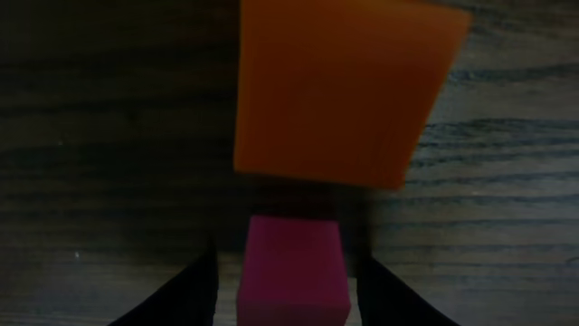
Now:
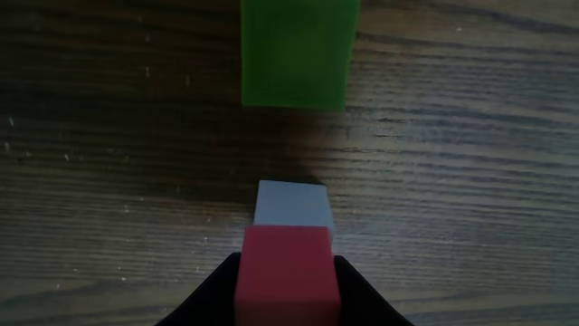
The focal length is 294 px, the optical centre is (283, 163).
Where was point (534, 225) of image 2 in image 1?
out of view
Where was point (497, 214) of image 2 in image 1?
out of view
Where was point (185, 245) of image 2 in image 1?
out of view
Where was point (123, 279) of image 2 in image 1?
out of view
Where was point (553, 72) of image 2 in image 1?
out of view
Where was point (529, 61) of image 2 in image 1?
out of view
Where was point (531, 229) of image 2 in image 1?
out of view
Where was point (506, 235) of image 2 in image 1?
out of view
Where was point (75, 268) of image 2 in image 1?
out of view
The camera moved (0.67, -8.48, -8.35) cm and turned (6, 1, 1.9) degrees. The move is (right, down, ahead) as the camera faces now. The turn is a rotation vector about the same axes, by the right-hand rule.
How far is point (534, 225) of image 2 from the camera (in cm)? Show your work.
Same point in image 1: out of view, so can't triangulate
Estimated depth: about 12.4 cm
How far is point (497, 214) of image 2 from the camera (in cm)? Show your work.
Same point in image 1: out of view, so can't triangulate
Estimated depth: about 12.1 cm
